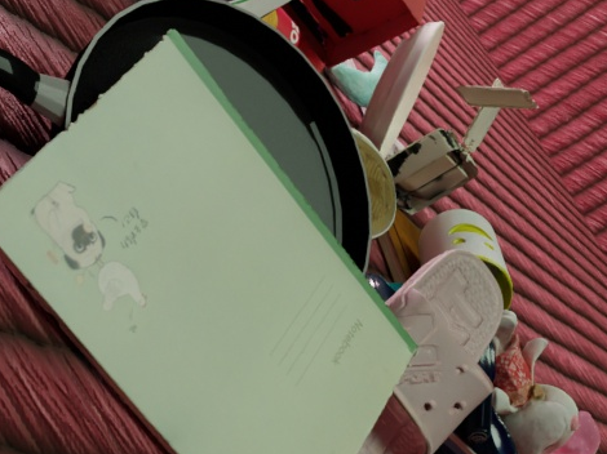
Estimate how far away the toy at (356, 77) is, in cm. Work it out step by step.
Endpoints: (380, 51), (341, 93)
Actual size ≈ 6.8 cm
Apparent size = √((380 - 341)² + (93 - 51)²) = 57 px
Focal length ≈ 1190 px
Depth = focal length × actual size / apparent size = 1190 × 6.8 / 57 = 142.0 cm
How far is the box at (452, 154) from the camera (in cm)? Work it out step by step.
Endpoints: (522, 88), (402, 211)
Actual size ≈ 18.9 cm
Apparent size = √((522 - 402)² + (211 - 88)²) = 172 px
Depth = focal length × actual size / apparent size = 1190 × 18.9 / 172 = 130.8 cm
